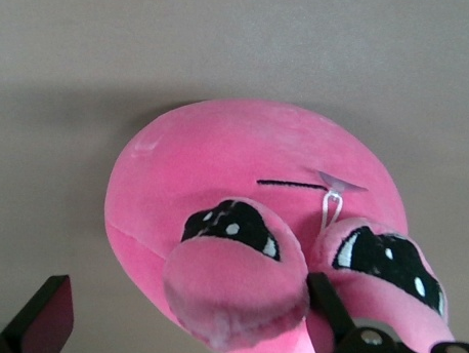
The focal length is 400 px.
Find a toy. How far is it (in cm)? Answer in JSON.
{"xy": [237, 198], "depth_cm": 16.5}
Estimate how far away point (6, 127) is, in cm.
30.8
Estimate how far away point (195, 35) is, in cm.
29.5
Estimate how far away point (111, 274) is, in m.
0.33
